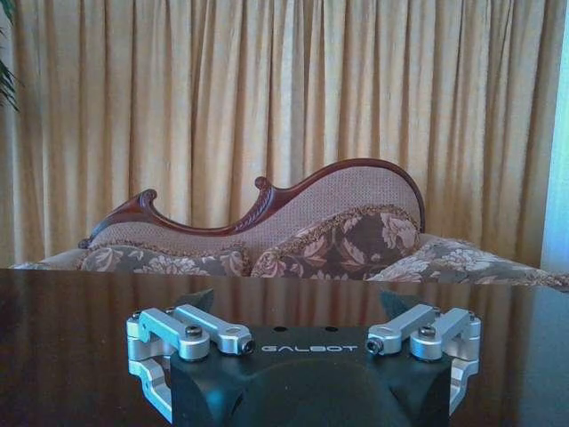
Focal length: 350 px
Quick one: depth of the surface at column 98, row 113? 7.2 ft.
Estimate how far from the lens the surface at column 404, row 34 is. 7.2 ft.
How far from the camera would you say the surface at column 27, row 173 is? 7.3 ft.
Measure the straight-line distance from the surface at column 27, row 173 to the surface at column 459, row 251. 8.2 ft.
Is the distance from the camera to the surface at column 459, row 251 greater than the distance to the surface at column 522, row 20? No.
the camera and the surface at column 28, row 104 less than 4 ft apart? No.
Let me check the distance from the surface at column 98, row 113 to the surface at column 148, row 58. 1.6 ft.
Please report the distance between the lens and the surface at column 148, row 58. 7.1 ft.
